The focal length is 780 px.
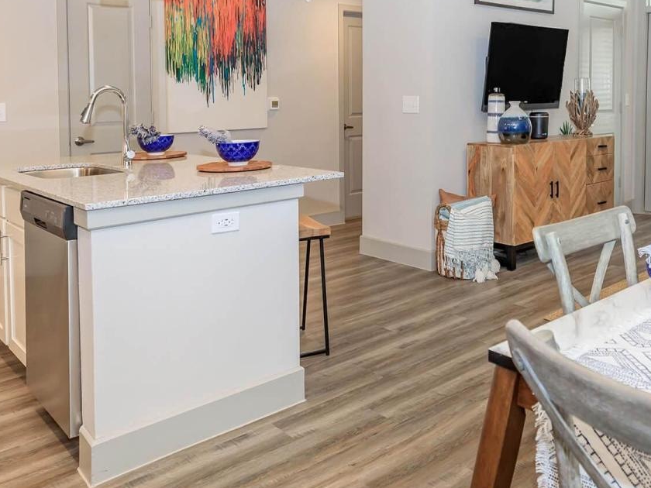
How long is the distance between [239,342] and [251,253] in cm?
32

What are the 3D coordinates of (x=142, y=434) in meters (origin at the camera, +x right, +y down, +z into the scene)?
(-0.57, 0.61, 2.66)

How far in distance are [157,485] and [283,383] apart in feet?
2.15

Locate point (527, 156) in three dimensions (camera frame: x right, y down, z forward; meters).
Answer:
(1.36, -0.59, 5.15)

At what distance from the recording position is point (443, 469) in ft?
8.06

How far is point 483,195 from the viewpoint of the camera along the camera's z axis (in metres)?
5.24

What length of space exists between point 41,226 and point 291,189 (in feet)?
2.75

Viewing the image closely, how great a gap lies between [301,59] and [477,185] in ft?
7.48

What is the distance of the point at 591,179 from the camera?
5789 mm

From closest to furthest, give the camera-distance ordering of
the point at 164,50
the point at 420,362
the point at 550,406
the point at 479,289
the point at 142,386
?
the point at 550,406 → the point at 142,386 → the point at 420,362 → the point at 479,289 → the point at 164,50

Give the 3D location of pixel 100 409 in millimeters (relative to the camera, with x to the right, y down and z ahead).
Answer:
(-681, 512, 2578)

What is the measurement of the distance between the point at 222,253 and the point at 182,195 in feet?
0.91

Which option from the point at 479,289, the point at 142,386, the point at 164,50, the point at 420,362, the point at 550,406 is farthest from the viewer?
the point at 164,50

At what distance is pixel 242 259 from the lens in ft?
9.39

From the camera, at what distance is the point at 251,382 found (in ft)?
9.66

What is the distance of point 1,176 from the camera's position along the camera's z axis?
11.1ft

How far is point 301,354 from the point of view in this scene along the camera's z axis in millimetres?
3639

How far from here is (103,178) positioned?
318cm

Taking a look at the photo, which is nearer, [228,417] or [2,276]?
[228,417]

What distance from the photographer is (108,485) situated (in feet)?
8.32

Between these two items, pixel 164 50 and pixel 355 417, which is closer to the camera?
pixel 355 417

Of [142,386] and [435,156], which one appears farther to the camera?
[435,156]

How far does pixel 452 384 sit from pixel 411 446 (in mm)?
586
